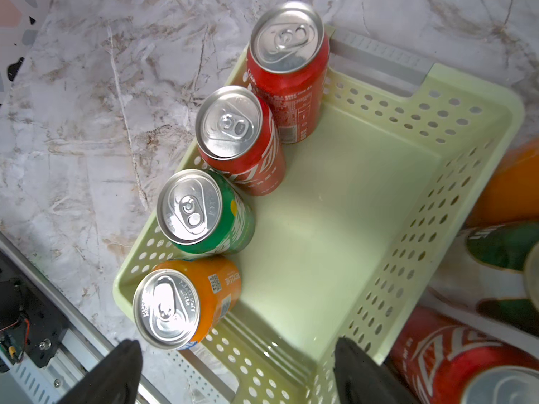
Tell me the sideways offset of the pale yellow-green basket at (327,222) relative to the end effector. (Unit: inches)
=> 4 inches right
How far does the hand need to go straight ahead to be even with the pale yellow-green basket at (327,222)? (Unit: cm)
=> 17 centimetres
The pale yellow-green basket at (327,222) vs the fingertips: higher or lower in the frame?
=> higher
